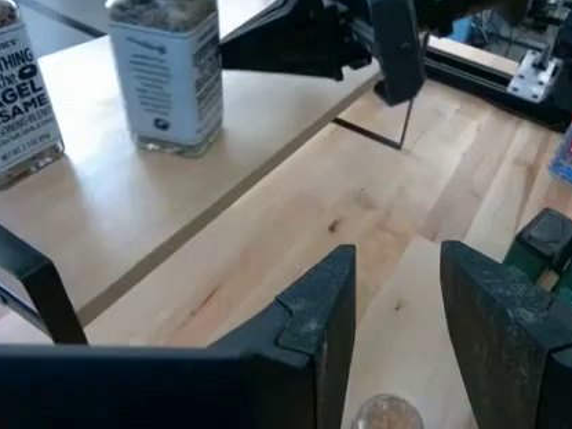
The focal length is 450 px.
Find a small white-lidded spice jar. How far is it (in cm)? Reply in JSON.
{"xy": [161, 6], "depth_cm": 20.4}
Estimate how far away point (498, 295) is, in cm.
7.5
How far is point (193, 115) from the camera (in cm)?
23.7
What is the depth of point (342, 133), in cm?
56.1
